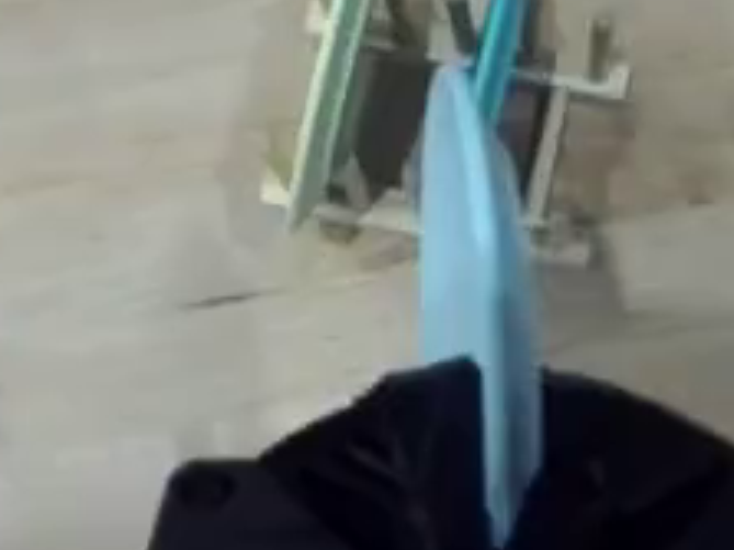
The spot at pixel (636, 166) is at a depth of 46 centimetres.
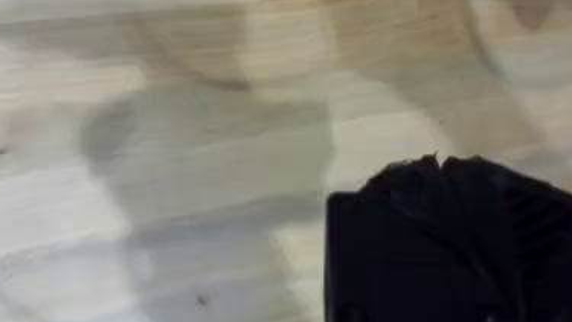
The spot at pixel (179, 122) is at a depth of 37 centimetres.
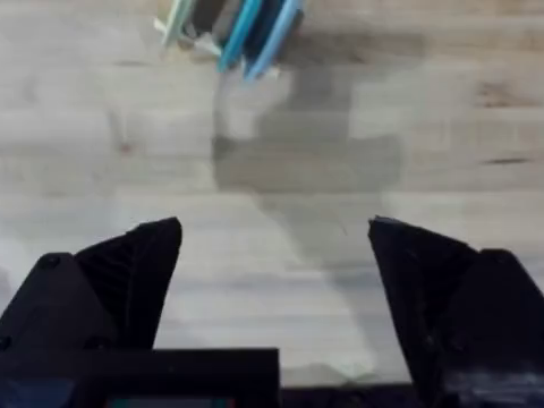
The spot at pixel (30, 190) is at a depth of 43 centimetres.
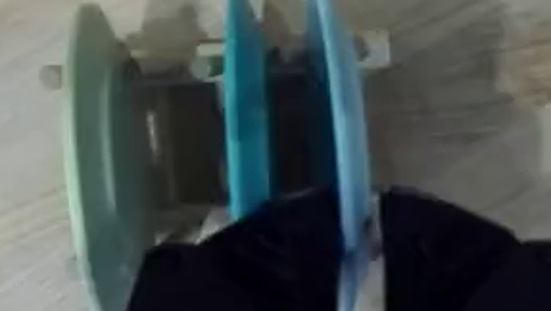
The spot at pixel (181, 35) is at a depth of 30 centimetres.
